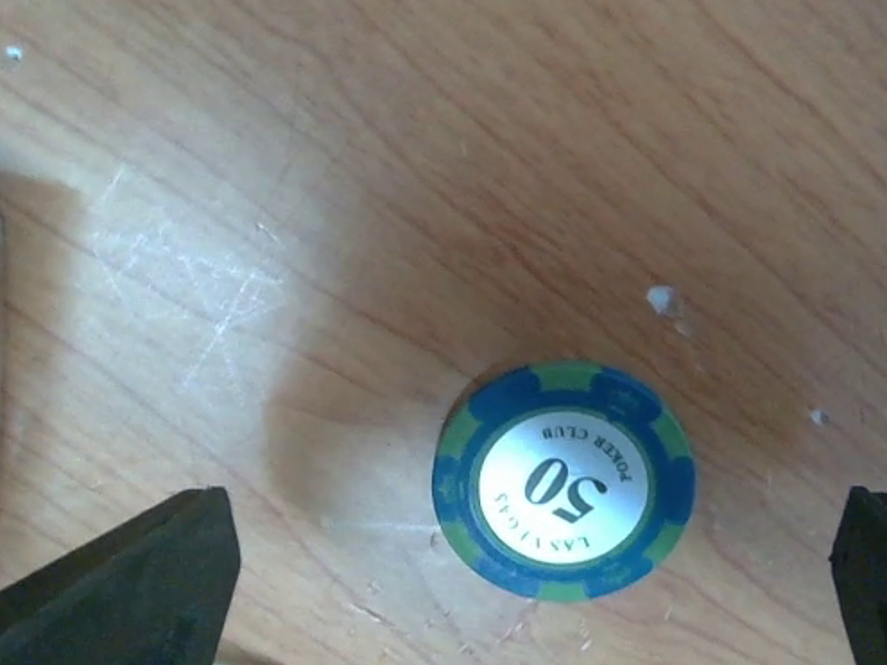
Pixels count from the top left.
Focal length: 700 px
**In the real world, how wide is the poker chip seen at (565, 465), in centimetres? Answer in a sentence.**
The width of the poker chip seen at (565, 465) is 4.0 cm.

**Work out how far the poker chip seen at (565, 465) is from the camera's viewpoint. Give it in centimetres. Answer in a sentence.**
The poker chip seen at (565, 465) appears at a camera distance of 10.6 cm.

